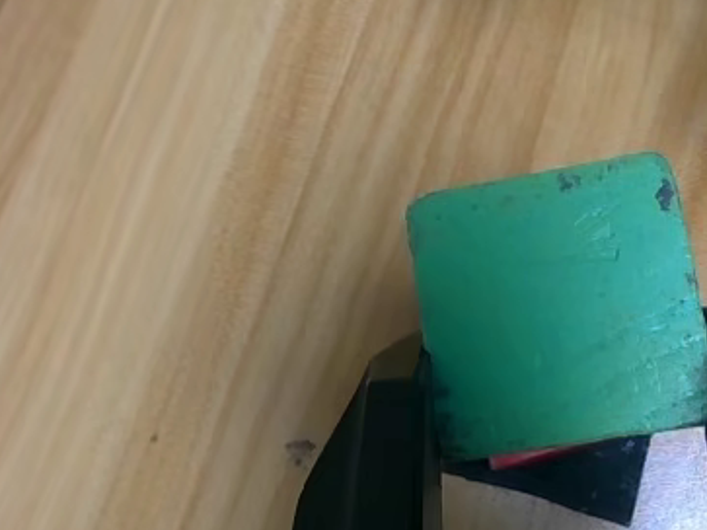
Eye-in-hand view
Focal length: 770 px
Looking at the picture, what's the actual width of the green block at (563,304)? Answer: Maybe 0.042 meters.
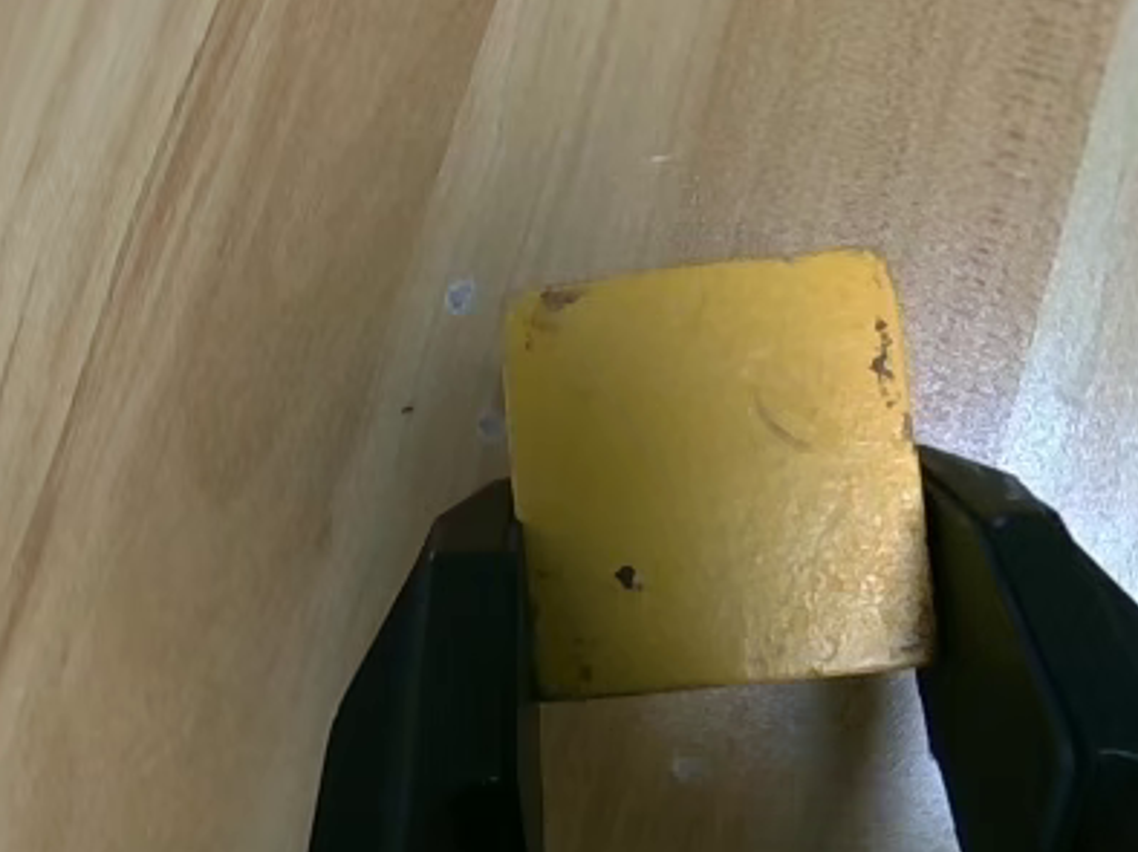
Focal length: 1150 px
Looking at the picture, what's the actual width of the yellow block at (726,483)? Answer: Maybe 0.038 meters.
